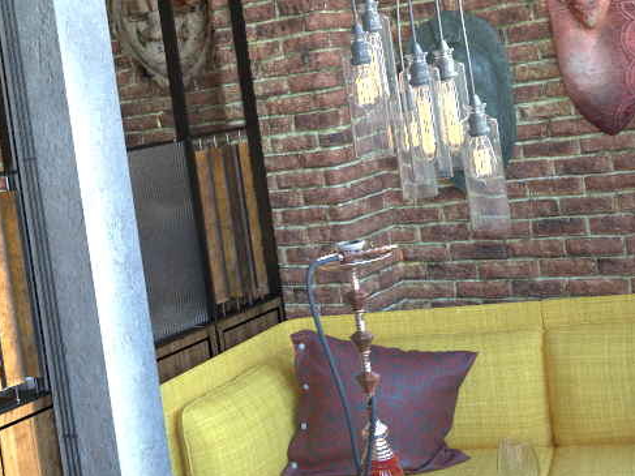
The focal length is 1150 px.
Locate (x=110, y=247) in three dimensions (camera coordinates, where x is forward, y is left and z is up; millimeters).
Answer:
(2979, 538, -24)

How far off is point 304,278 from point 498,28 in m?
1.07

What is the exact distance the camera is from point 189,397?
11.1 feet

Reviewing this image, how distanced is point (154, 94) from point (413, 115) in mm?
2589

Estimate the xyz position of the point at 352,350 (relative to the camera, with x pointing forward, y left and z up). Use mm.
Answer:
(3485, -103, -328)

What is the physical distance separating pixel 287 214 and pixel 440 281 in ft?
1.99

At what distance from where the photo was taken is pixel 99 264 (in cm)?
294

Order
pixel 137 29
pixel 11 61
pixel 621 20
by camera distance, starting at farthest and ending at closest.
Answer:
pixel 137 29, pixel 621 20, pixel 11 61

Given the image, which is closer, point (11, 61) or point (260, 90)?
point (11, 61)

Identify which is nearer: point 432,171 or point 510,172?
point 432,171

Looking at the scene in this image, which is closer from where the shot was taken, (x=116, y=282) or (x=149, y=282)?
(x=116, y=282)

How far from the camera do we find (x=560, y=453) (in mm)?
3522

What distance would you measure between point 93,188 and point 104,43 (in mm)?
390

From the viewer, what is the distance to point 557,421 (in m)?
3.56

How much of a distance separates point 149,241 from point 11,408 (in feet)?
2.37

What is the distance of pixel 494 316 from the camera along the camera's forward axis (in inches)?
147

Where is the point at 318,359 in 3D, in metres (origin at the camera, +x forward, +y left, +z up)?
(3.48, 0.00, -0.36)

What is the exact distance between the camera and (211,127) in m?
4.52

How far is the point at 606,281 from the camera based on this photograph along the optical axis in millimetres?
3818

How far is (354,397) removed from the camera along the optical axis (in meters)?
3.42

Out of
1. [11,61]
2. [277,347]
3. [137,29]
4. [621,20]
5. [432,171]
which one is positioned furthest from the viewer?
[137,29]

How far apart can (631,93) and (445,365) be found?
3.37 ft

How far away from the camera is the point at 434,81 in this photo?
7.32ft
